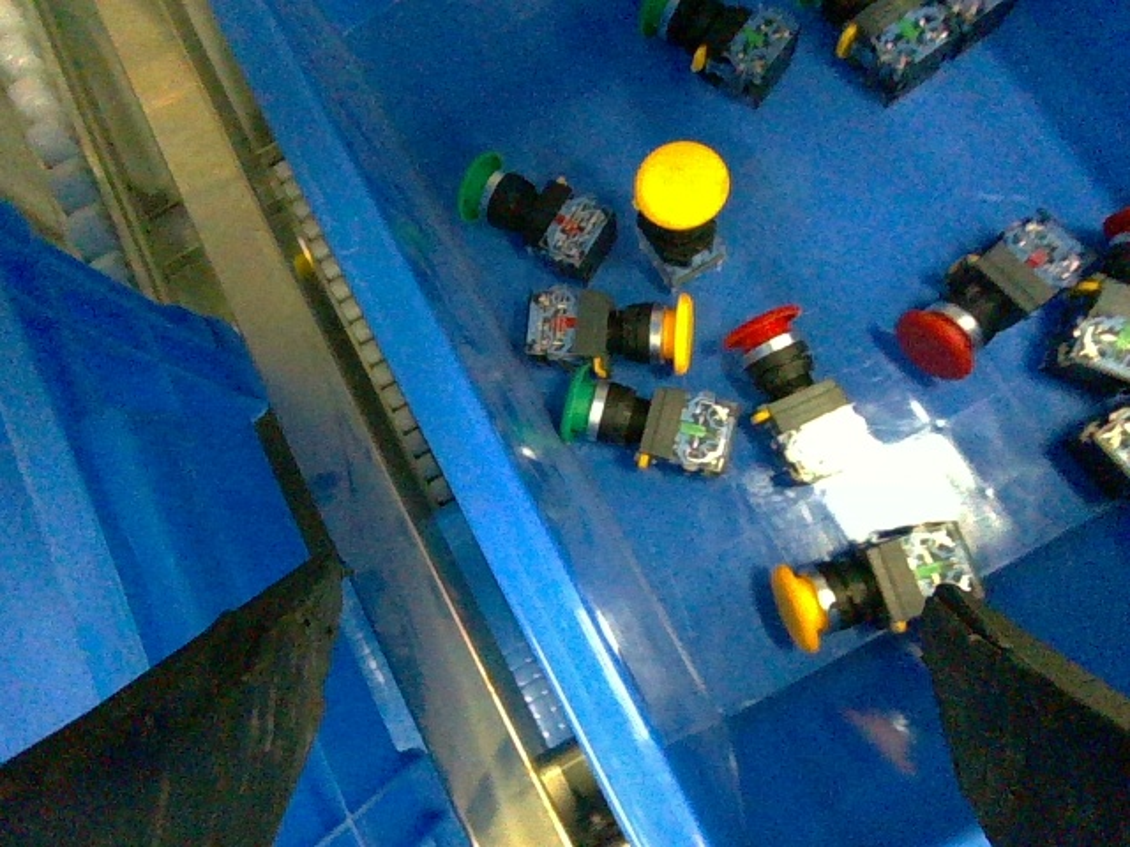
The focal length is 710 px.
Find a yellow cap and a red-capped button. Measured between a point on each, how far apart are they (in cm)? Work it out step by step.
Yellow cap: pixel (684, 177), depth ≈ 28.4 cm
Red-capped button: pixel (931, 339), depth ≈ 30.4 cm
Difference in the image plane ≈ 12.7 cm
Depth difference = 30.4 − 28.4 = 2.0 cm
Total distance = √(difference in the image plane² + depth difference²) = √(12.7² + 2.0²) = 12.9 cm
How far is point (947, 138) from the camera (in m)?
0.345
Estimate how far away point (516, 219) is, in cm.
34.5
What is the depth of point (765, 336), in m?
0.314
